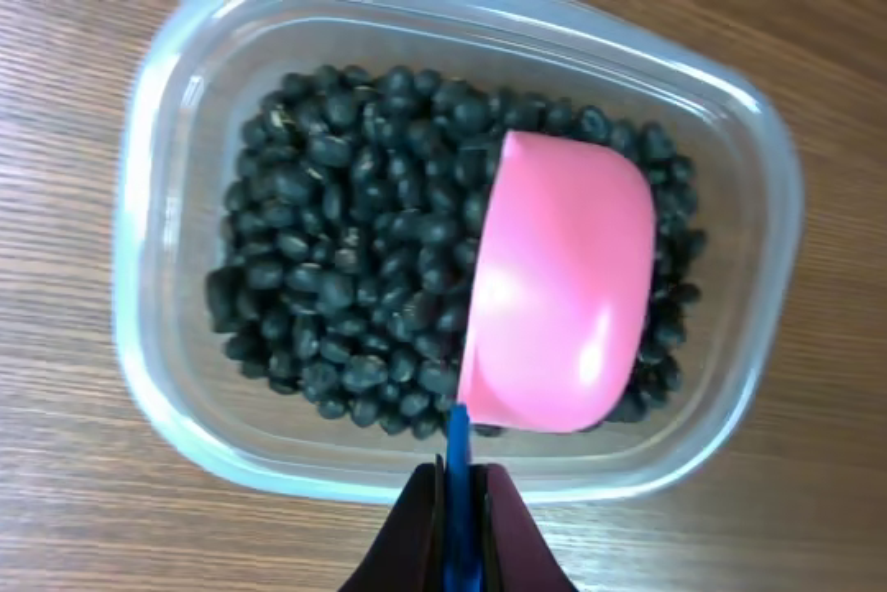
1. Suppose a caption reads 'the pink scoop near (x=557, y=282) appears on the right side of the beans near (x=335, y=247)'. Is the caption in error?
no
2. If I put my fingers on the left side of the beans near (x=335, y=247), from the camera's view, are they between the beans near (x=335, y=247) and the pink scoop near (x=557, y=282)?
no
